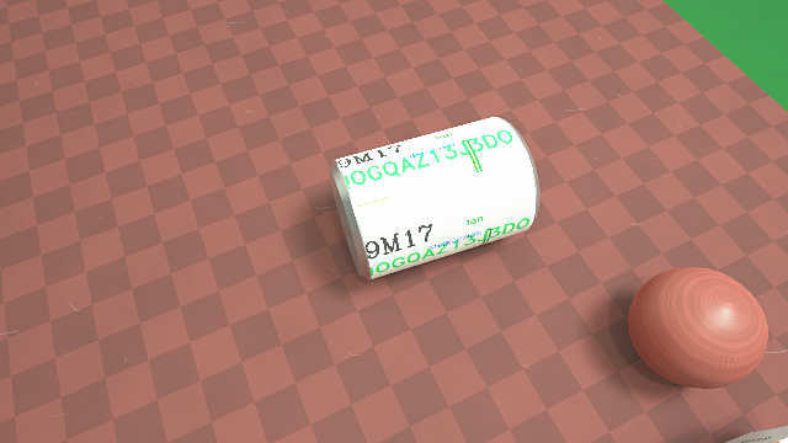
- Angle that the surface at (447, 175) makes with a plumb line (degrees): 75
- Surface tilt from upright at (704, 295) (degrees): 69
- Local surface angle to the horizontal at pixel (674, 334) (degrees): 52
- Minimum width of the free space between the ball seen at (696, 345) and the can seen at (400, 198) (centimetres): 6.9
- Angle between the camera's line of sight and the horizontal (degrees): 61
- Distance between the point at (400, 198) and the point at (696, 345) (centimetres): 16.2
